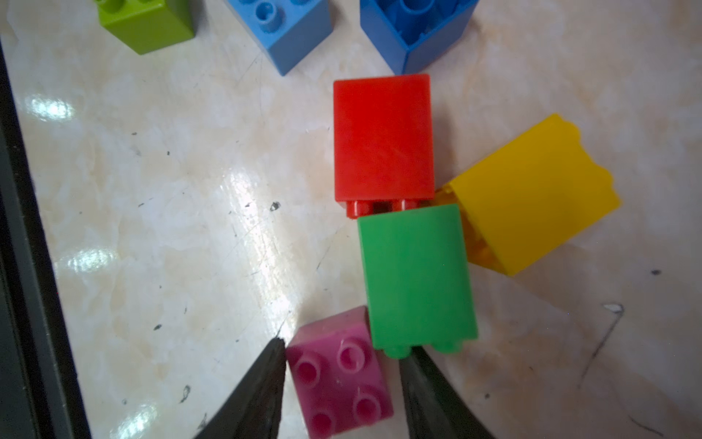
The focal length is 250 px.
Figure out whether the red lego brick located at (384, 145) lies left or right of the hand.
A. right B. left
A.
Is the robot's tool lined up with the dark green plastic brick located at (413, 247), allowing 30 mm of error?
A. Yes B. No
B.
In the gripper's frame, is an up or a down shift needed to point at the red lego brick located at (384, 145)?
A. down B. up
B.
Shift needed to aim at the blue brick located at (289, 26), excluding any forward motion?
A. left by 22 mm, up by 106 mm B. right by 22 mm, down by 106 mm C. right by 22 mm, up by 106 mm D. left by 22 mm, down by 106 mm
A.
